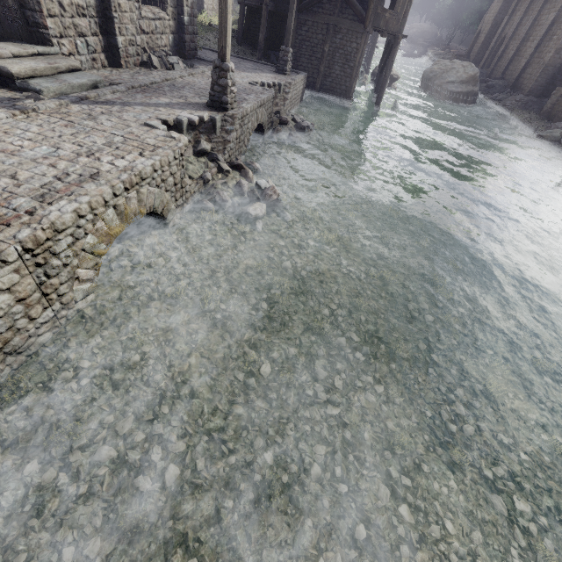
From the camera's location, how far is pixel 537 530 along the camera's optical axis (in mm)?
4246

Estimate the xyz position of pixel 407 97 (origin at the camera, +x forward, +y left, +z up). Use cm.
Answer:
(3030, -1368, 1974)

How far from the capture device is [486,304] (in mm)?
7949

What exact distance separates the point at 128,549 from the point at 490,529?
4940mm

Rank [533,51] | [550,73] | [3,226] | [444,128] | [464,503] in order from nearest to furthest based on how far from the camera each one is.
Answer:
[3,226] < [464,503] < [444,128] < [550,73] < [533,51]

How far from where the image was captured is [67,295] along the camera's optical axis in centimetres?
458

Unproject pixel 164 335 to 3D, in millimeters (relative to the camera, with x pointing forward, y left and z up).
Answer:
(5066, 2098, -974)

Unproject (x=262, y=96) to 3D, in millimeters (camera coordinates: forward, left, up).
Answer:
(11414, 731, 7508)

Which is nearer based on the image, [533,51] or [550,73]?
[550,73]

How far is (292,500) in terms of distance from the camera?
151 inches

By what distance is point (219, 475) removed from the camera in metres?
3.84

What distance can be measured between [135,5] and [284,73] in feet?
26.3

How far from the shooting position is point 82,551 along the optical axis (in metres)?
3.06

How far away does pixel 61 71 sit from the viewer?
8.51 meters

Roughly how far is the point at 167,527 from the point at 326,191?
1017 centimetres

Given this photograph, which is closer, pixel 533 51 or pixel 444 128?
pixel 444 128

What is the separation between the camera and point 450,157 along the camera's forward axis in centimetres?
1789

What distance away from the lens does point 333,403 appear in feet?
16.1

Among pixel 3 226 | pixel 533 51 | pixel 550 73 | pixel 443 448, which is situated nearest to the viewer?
pixel 3 226

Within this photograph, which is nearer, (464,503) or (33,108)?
(464,503)

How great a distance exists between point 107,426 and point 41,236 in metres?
2.77

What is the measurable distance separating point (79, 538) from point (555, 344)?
10.4 m

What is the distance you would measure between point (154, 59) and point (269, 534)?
16.2 metres
